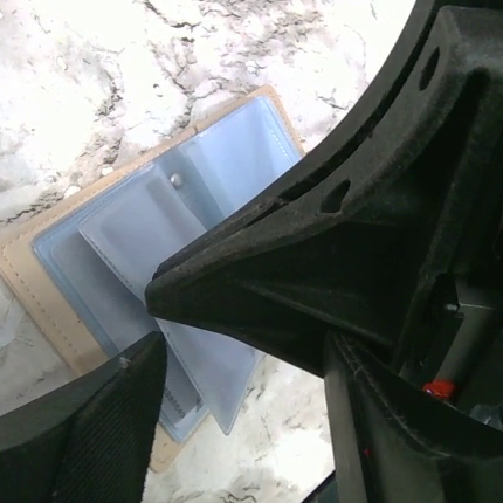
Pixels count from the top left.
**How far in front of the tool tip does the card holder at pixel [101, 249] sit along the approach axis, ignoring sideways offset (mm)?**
45 mm.

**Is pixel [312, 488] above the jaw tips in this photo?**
No.

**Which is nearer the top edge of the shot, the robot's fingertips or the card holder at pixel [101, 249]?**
The card holder at pixel [101, 249].

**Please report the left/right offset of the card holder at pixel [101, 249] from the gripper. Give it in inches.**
Left: 2.1 in.

